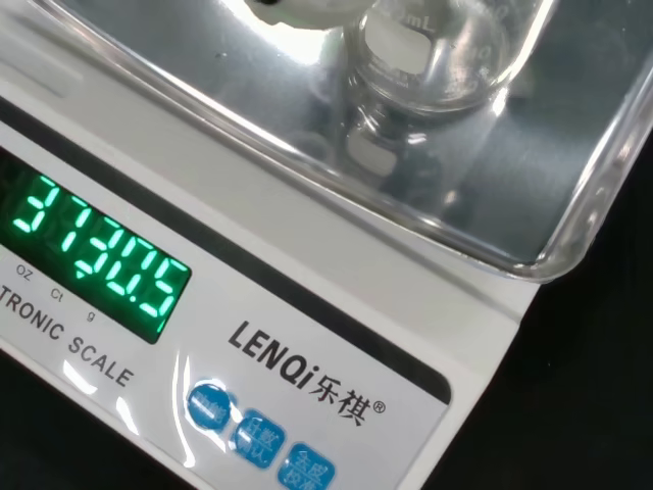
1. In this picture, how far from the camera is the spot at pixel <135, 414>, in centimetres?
Around 18.1 centimetres
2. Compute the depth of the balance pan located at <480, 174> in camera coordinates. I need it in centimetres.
Around 16.0 centimetres
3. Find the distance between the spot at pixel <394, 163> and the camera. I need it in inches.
Around 6.4 inches
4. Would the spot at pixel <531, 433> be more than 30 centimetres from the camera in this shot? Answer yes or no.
No
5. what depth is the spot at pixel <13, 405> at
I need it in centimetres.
Around 21.3 centimetres
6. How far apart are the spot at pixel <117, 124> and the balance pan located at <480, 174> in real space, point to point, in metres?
Around 0.102 metres
